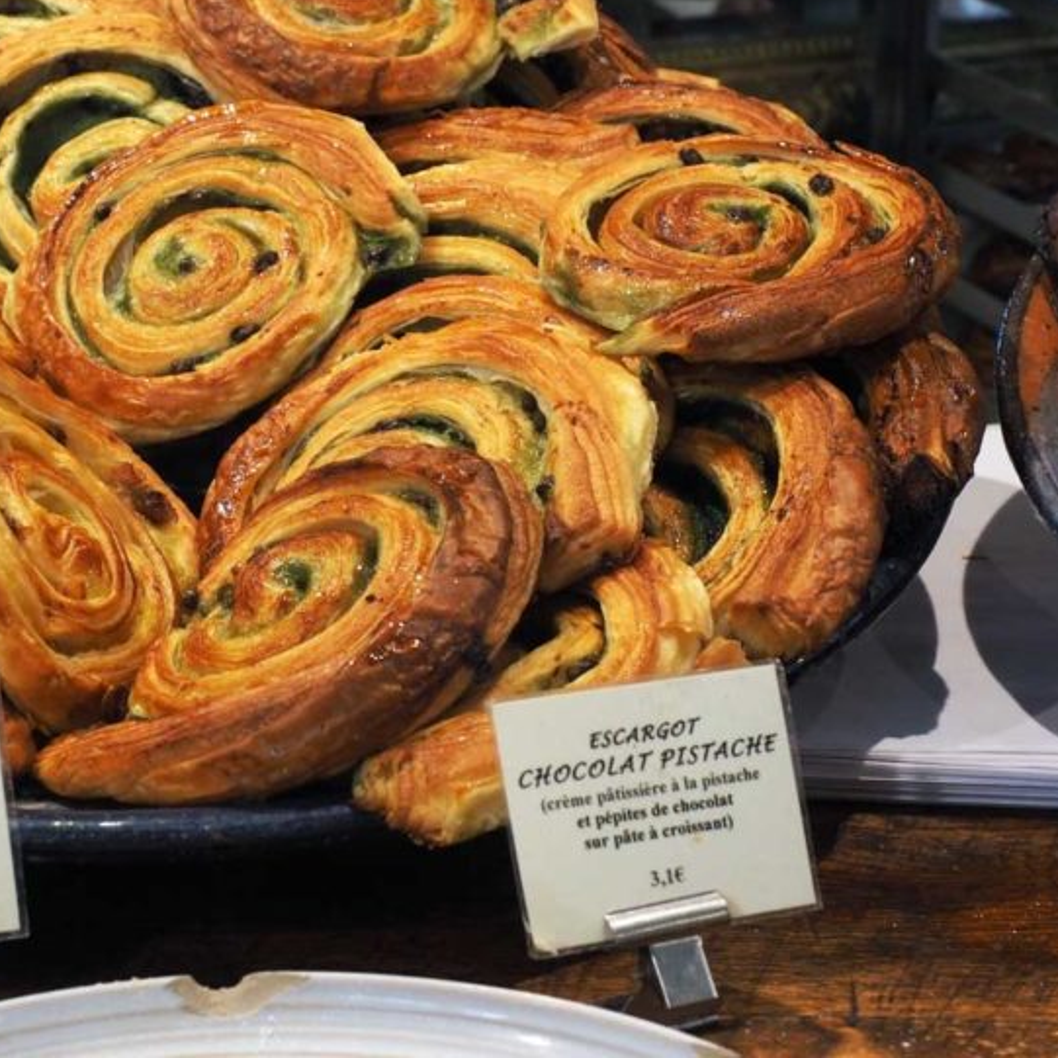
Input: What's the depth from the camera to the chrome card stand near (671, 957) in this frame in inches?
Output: 28.8 inches.
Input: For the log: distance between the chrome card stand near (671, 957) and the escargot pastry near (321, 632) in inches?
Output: 4.2 inches.
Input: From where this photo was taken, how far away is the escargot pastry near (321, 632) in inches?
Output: 29.5 inches.
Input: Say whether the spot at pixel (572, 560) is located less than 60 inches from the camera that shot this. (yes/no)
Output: Yes.
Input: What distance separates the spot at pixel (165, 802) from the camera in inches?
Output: 29.1 inches.
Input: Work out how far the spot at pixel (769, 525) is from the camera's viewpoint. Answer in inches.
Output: 31.8 inches.
